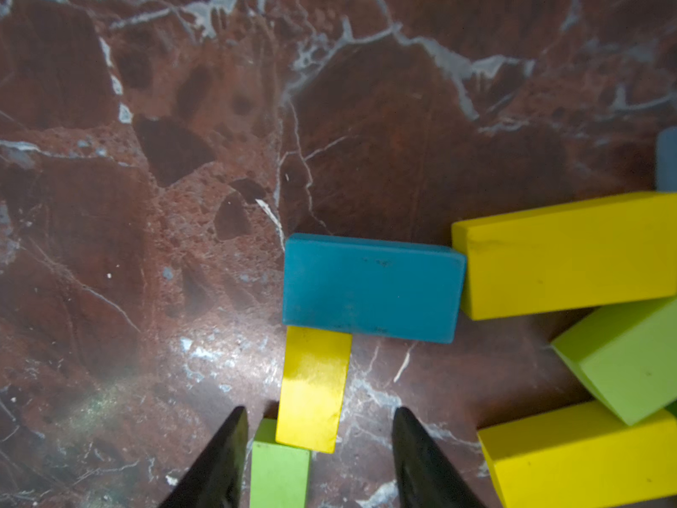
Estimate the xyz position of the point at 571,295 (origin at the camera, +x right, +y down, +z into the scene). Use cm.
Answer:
(7.4, 1.2, 9.6)

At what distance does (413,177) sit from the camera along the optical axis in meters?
0.105

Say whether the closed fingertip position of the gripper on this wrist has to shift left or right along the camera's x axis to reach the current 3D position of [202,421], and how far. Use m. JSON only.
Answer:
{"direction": "left", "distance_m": 0.058}

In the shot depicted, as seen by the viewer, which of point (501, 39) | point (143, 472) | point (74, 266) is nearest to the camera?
point (501, 39)

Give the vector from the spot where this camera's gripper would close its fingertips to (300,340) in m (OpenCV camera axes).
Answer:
(-0.008, -0.021, 0.011)

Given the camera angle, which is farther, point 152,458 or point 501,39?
point 152,458

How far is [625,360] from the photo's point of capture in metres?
0.100

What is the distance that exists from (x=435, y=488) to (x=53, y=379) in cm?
17.3

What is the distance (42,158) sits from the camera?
0.107m

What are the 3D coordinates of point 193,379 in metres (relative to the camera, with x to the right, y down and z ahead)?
(-0.067, 0.053, 0.125)

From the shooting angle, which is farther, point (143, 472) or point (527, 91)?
point (143, 472)

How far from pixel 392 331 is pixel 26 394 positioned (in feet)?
0.595

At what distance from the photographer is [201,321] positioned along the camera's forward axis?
0.119 meters

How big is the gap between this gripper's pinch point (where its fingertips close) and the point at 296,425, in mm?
26

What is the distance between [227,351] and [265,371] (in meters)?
0.019

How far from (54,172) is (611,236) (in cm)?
20.0

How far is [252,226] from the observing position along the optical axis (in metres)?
0.110

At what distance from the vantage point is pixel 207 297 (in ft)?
0.383

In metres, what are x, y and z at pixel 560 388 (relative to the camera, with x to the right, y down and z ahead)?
(0.087, 0.050, 0.120)

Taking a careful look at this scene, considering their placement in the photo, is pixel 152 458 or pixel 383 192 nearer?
pixel 383 192

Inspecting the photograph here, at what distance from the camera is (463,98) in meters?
0.099

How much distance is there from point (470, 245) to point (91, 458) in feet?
0.659

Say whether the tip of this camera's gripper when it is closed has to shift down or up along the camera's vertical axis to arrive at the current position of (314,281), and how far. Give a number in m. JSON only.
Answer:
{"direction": "up", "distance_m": 0.042}

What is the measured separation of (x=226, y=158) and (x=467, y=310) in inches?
3.98

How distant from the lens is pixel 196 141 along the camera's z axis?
0.104 m

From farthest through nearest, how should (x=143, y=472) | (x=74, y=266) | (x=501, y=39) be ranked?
(x=143, y=472), (x=74, y=266), (x=501, y=39)

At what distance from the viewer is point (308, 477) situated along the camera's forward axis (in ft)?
0.400
